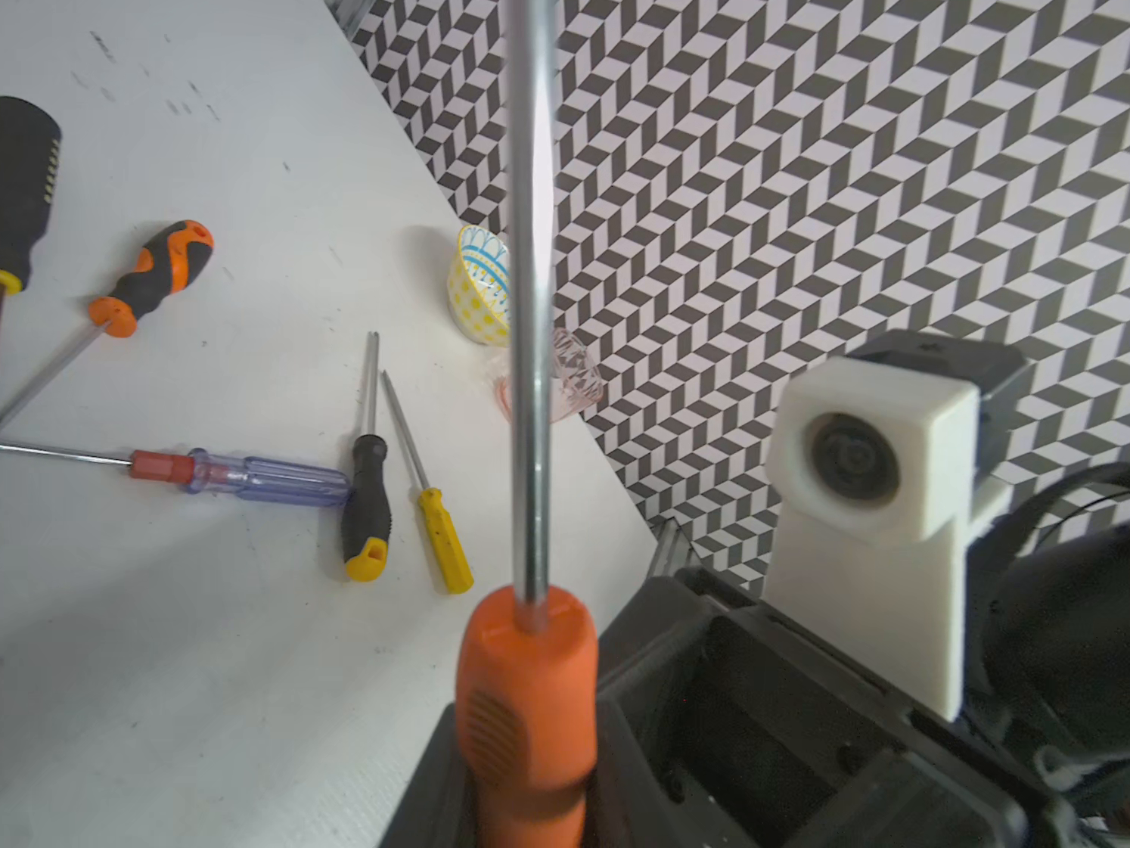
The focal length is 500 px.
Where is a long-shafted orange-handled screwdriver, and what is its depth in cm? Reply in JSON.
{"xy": [173, 256], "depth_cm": 26.8}
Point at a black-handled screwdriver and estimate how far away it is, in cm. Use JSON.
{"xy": [365, 512], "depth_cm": 28.7}
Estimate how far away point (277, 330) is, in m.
0.329
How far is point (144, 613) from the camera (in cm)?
21.1
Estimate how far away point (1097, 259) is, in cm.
43.5
